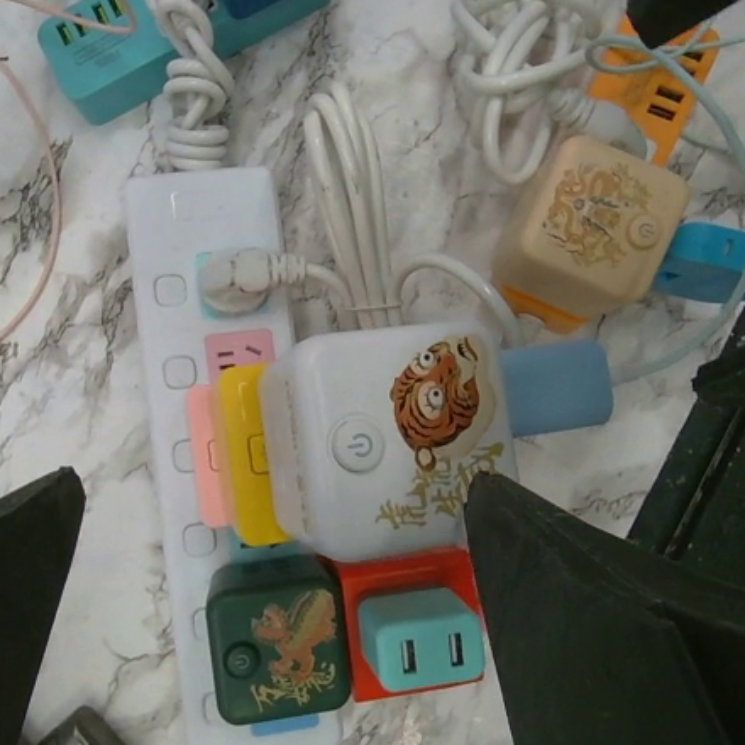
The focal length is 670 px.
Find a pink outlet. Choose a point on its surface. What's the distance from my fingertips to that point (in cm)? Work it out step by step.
Where the fingertips would meet: pixel (275, 489), depth ~ 14.9 cm
Pink outlet: pixel (241, 347), depth ~ 33.6 cm
Forward = object depth - fingertip depth = 33.6 - 14.9 = 18.7 cm
Right of the fingertips ~ -2.5 cm
Down from the fingertips ~ -4.8 cm
Straight-line distance = sqrt(forward**2 + right**2 + down**2) = sqrt(18.7**2 + (-2.5)**2 + (-4.8)**2) = 19.5 cm
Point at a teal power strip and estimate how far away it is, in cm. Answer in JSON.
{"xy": [109, 75], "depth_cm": 35.0}
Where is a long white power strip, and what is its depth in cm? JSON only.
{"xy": [185, 215], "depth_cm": 33.7}
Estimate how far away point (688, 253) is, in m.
0.27
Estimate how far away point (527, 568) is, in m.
0.11
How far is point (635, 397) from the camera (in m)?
0.35
